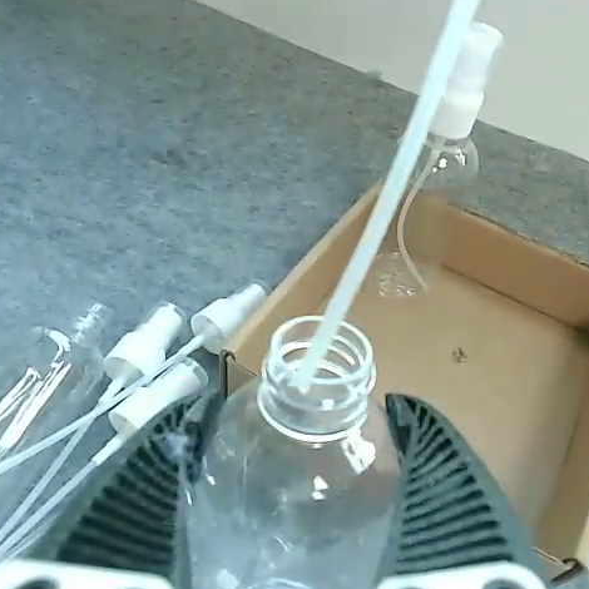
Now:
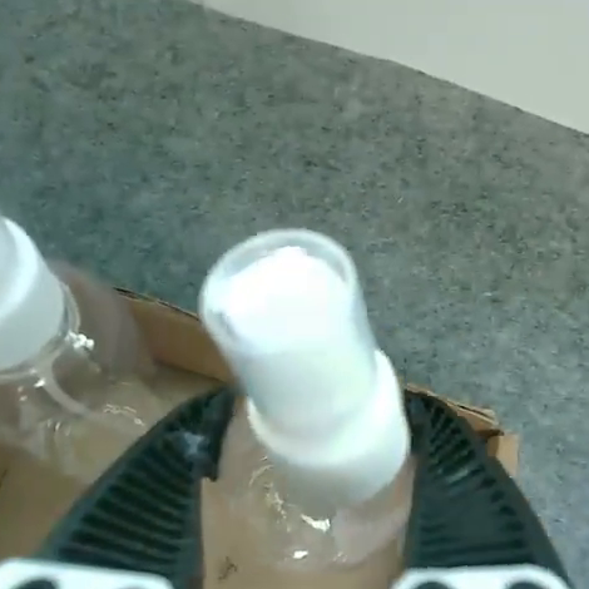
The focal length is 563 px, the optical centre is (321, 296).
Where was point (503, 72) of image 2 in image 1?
out of view
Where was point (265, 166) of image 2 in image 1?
[484, 185]
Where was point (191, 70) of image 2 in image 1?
hidden
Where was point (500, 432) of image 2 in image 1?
out of view
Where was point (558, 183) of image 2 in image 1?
out of view
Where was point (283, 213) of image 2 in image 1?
[495, 208]
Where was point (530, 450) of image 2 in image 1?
out of view
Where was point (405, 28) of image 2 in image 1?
[580, 131]
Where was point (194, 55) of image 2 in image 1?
hidden
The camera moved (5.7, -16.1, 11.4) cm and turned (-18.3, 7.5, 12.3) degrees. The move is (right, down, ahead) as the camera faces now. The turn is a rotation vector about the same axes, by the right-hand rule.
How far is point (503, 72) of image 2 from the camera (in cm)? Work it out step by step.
Match in image 1: out of view, so can't triangulate
Depth ≈ 26.4 cm
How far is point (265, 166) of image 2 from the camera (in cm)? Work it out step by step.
Match in image 1: (484, 185)
Lens distortion: small
With the camera's turn undone = (484, 185) rotated by (18.3, -7.5, -12.3) degrees = (372, -44)
Disparity in y = -44 - 166 = -210 px
Pixels from centre = -44 - 296 = -340 px
Depth = (focal length · move down - pixels from centre · move ahead) / disparity = (563 · (-16.1) - (-340) · 11.4) / (-210) = (-9064.3 - (-3876)) / (-210) = -5188.3 / (-210) = 24.7 cm
